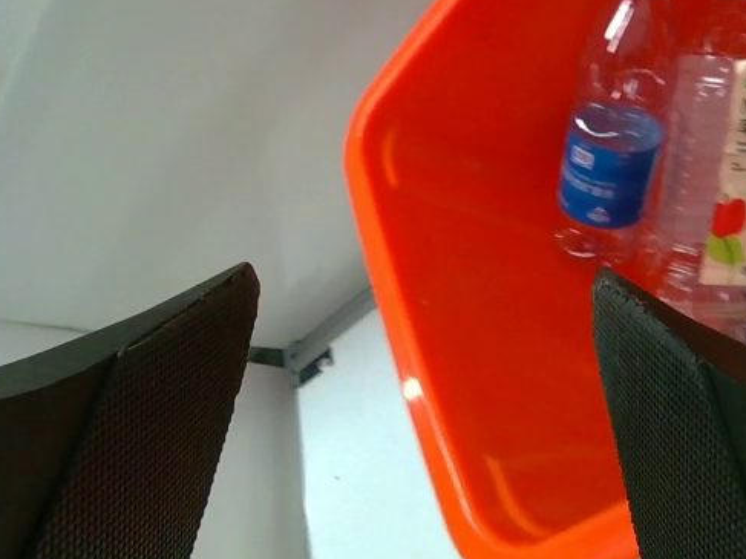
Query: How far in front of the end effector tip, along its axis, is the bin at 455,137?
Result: ~21.9 cm
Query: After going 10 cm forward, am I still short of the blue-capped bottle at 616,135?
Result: yes
